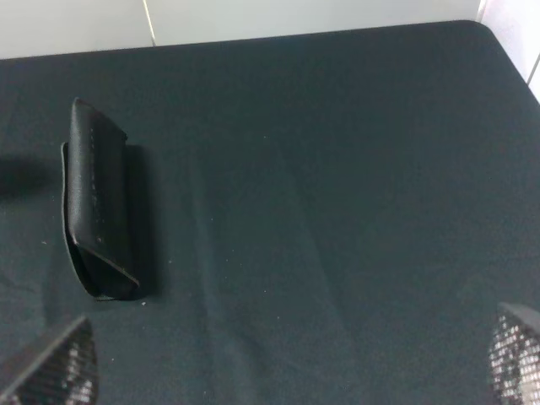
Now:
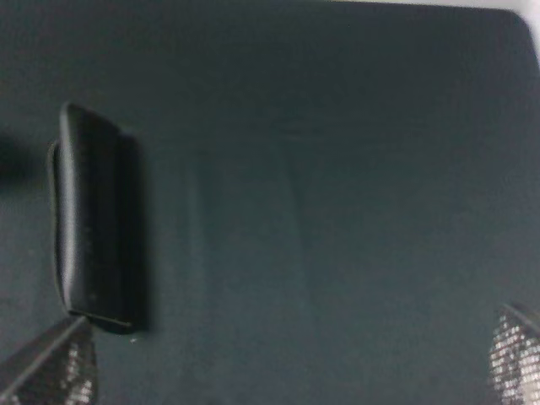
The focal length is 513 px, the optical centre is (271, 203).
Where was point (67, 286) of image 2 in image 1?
[74, 226]
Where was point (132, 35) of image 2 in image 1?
[136, 77]
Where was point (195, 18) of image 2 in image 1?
[190, 60]
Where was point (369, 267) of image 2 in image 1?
[376, 218]
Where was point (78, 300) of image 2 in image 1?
[85, 239]
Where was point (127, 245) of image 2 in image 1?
[136, 227]
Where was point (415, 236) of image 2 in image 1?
[417, 187]
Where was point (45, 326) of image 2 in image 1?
[56, 302]
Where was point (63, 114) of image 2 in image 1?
[72, 105]
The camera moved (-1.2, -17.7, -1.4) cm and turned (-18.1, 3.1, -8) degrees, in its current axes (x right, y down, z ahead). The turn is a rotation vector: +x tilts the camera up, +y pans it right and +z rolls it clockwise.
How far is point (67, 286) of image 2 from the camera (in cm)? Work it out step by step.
In image 1: (74, 226)
Lens distortion: small
Corrected for the turn = (74, 226) rotated by (18.1, -3.1, 8) degrees = (42, 27)
Parallax in y = 27 - 286 = -259 px
Pixels from centre = 27 - 203 = -176 px
Depth = (focal length · move down - pixels from centre · move ahead) / parallax = (513 · (-17.7) - (-176) · (-1.4)) / (-259) = (-9080.1 - 246.4) / (-259) = -9326.5 / (-259) = 36.0 cm
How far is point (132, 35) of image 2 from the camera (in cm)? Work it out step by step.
In image 1: (136, 77)
Lens distortion: small
Corrected for the turn = (136, 77) rotated by (18.1, -3.1, 8) degrees = (117, -144)
Parallax in y = -144 - 35 = -179 px
Pixels from centre = -144 - 203 = -347 px
Depth = (focal length · move down - pixels from centre · move ahead) / parallax = (513 · (-17.7) - (-347) · (-1.4)) / (-179) = (-9080.1 - 485.8) / (-179) = -9565.9 / (-179) = 53.4 cm
